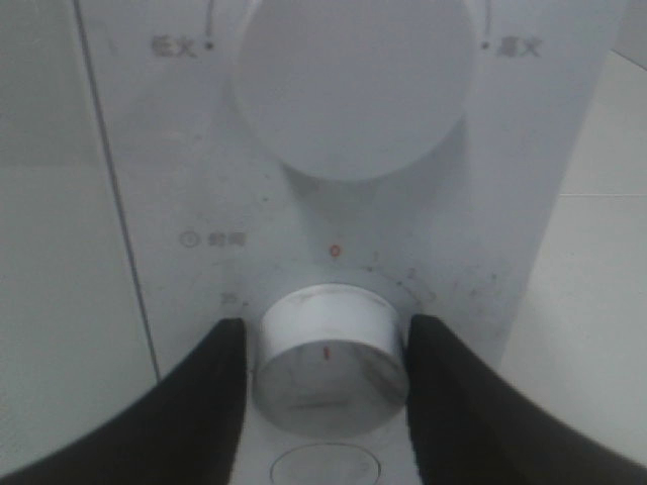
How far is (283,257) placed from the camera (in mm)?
115

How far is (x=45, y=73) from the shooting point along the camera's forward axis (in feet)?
0.30

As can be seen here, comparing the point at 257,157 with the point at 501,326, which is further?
the point at 501,326

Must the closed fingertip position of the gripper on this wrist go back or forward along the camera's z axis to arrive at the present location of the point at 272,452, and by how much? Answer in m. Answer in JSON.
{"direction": "forward", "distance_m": 0.038}

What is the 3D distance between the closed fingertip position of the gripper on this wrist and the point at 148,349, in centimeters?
4.7

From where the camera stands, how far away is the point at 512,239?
0.11 meters

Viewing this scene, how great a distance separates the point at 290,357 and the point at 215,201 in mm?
38

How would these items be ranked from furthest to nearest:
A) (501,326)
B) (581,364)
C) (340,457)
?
(581,364)
(340,457)
(501,326)

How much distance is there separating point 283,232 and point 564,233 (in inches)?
12.55

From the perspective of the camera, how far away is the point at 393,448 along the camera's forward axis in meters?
0.16

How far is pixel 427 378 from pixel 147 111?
0.07 metres

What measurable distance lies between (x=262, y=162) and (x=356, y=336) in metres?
0.04

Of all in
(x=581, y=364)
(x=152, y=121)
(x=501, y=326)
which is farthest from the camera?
(x=581, y=364)

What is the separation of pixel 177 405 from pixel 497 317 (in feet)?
0.27

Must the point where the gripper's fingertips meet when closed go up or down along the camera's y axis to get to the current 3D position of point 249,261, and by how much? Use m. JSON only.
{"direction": "up", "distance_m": 0.023}

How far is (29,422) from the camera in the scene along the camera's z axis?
149 millimetres

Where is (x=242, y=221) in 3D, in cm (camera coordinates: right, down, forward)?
(-1.8, 0.0, 11.0)

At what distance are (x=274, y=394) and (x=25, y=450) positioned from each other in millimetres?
94

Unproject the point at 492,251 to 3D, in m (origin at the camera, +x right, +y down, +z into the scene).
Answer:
(0.039, 0.006, 0.116)

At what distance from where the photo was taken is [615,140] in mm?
501

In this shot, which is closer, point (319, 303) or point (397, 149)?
point (397, 149)

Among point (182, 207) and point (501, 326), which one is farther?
point (501, 326)

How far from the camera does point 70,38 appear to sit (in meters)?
0.09

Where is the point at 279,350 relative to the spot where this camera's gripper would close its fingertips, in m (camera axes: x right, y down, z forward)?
(-0.010, -0.003, -0.008)

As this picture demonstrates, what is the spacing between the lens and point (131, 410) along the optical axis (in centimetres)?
7.8

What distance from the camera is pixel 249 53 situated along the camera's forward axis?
2.90 inches

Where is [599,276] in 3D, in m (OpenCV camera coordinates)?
(0.180, 0.034, 0.332)
